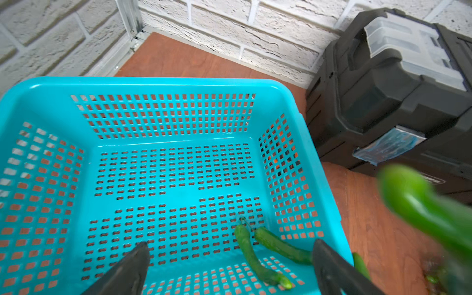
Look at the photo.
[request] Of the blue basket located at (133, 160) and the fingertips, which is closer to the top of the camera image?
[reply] The blue basket located at (133, 160)
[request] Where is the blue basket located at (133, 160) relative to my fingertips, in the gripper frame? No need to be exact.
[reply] Left by 6 inches; down by 2 inches; forward by 7 inches
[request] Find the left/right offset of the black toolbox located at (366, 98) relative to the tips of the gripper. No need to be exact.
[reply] Right by 7 inches
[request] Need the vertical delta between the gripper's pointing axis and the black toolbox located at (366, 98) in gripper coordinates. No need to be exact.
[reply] Up by 2 inches
